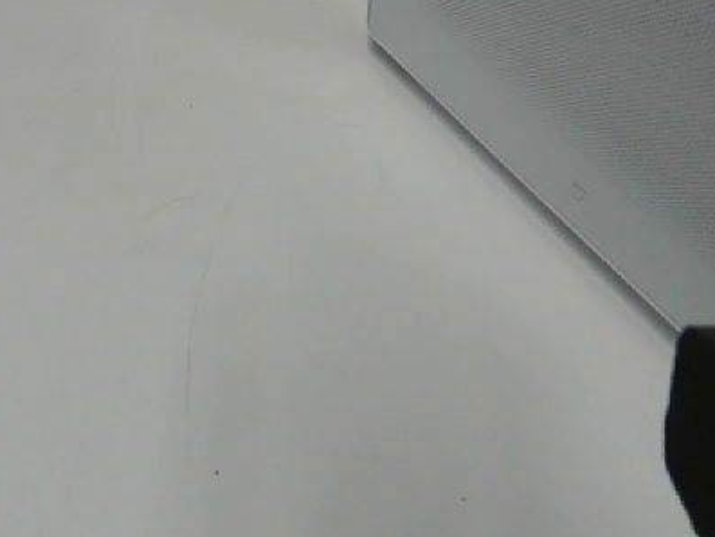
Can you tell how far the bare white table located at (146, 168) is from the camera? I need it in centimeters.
About 48.0 centimeters from the camera.
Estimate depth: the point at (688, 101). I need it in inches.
It's about 14.1 inches away.
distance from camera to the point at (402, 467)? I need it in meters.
About 0.384 meters.
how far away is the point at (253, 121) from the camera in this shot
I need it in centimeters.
Close to 50.6 centimeters.
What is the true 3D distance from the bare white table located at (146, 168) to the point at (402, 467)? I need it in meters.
approx 0.215 meters
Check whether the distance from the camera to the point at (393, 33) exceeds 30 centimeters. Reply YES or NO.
YES.
